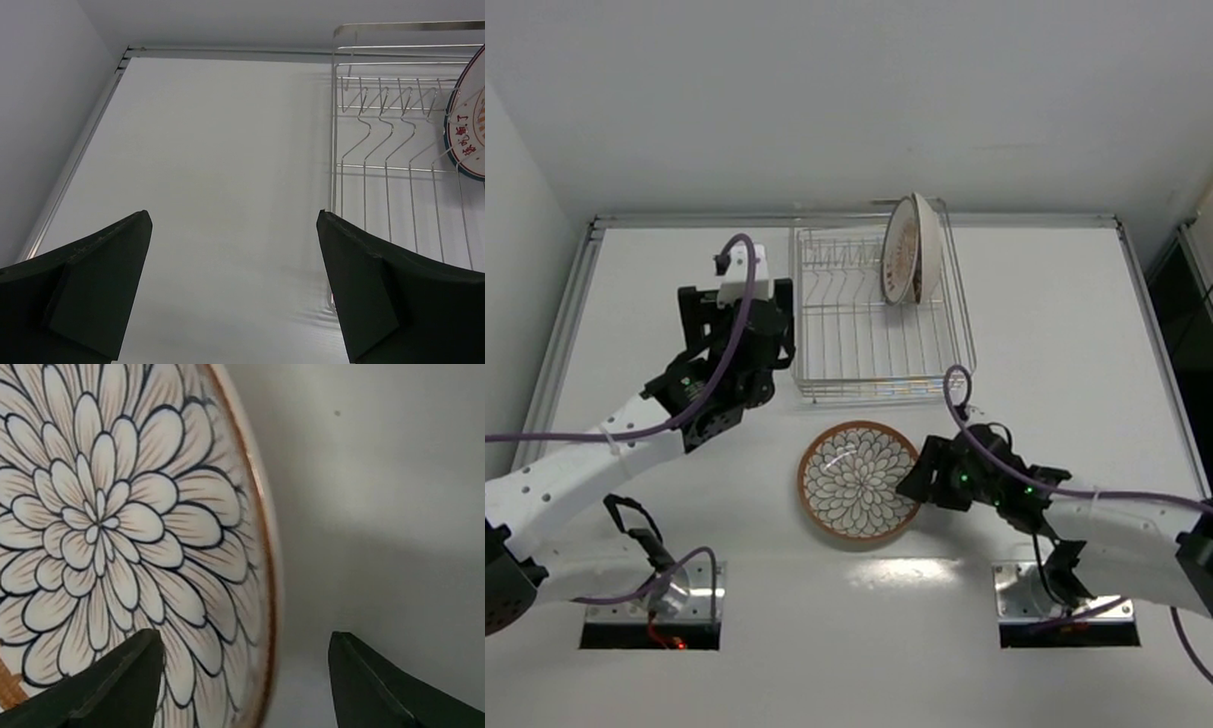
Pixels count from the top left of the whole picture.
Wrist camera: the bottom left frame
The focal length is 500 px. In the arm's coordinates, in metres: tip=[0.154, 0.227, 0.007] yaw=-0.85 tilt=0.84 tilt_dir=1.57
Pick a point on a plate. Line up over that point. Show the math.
Plate: at (76, 501)
Going straight down, the gripper lands at: (241, 643)
Offset right in the image ≈ -0.086 m
Offset up in the image ≈ 0.031 m
Image right, in the arm's axes = (cos(yaw), sin(yaw)) = (cos(-0.85), sin(-0.85)) = (0.660, -0.751)
Image up, in the arm's axes = (-sin(yaw), cos(yaw)) = (0.751, 0.660)
Move = offset right × image right + offset up × image up = -0.086 × (0.660, -0.751) + 0.031 × (0.751, 0.660) = (-0.033, 0.085) m
Target = tip + move = (0.154, 0.227) + (-0.033, 0.085) = (0.121, 0.312) m
Distance to move = √((-0.033)² + 0.085²) = 0.091 m
Lined up before the move (within 0.02 m)? 0.091 ≥ 0.02, so no
